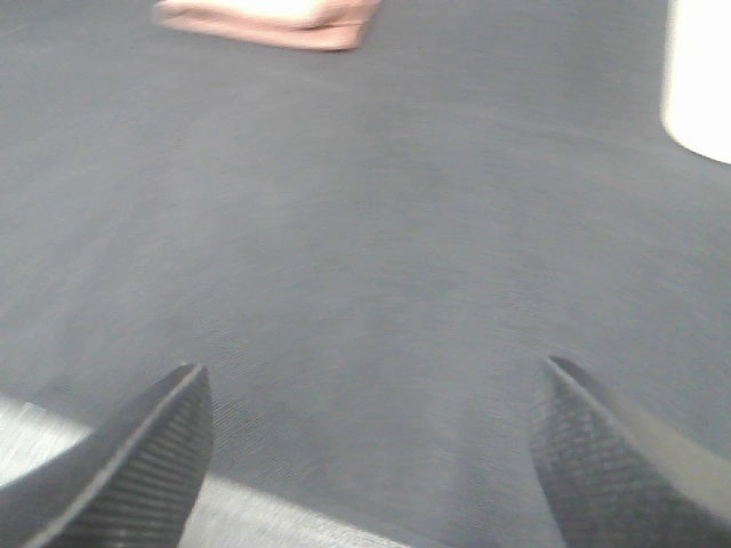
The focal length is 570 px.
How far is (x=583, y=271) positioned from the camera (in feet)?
1.20

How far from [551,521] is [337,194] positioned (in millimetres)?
237

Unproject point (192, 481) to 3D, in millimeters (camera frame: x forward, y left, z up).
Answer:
(107, 32, -42)

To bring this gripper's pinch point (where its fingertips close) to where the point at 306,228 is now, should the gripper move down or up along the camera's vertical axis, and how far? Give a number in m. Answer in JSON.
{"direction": "up", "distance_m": 0.049}

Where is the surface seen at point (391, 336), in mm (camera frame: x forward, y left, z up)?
(350, -16, -50)

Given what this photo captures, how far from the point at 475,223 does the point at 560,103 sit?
0.13 m

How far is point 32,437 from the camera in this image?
33.0 centimetres

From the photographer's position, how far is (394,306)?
0.36 m

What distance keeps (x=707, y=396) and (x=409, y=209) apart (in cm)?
20.8

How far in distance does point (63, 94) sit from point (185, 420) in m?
0.44

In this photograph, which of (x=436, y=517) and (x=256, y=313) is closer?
(x=436, y=517)

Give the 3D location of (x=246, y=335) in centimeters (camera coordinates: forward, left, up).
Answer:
(35.4, 7.4, -5.0)

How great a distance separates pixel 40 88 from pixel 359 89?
0.26 metres

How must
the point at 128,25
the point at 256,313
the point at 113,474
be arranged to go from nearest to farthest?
1. the point at 113,474
2. the point at 256,313
3. the point at 128,25

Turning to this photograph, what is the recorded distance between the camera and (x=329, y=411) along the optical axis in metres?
0.33

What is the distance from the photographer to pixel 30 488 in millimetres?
74

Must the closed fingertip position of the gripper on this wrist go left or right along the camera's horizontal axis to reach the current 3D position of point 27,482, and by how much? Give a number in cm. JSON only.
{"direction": "left", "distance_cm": 4.5}

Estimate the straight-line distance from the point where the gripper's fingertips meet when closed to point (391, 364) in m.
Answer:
0.22

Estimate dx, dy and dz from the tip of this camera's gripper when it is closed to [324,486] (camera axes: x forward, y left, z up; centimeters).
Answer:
(19.0, 2.2, -9.4)

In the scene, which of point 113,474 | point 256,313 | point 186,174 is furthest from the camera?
point 186,174

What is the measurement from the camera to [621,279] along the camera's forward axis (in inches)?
14.22

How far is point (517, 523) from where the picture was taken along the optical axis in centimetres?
29.8

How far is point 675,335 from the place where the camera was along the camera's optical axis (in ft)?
1.12

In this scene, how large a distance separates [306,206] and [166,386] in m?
0.30

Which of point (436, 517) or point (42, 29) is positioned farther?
point (42, 29)

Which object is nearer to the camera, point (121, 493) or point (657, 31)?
point (121, 493)

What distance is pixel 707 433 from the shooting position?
315 millimetres
